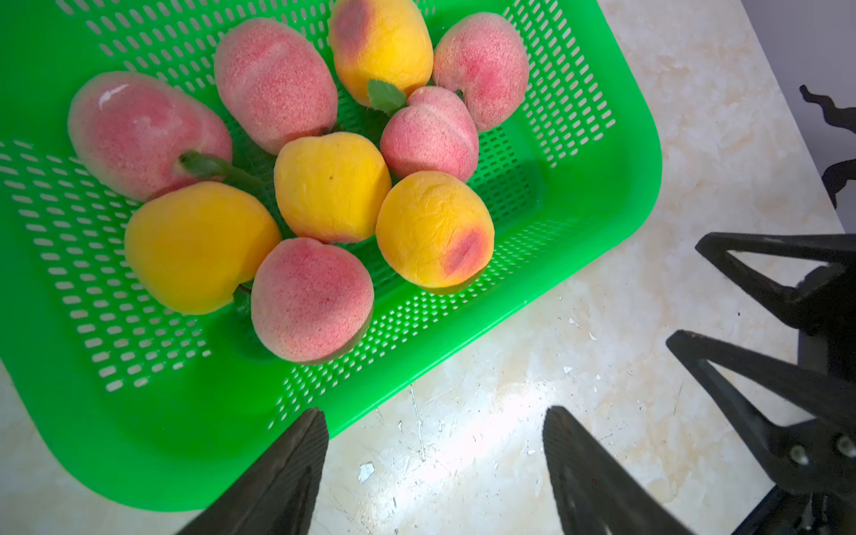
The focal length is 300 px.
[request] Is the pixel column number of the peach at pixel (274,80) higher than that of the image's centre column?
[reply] no
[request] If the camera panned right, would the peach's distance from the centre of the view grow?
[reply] yes
